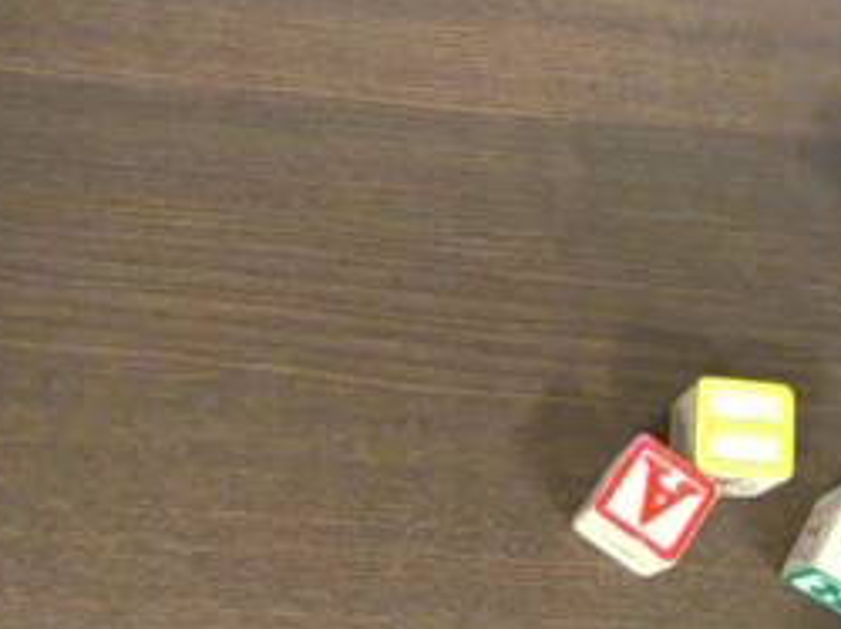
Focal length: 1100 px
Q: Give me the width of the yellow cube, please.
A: 3.8 centimeters.
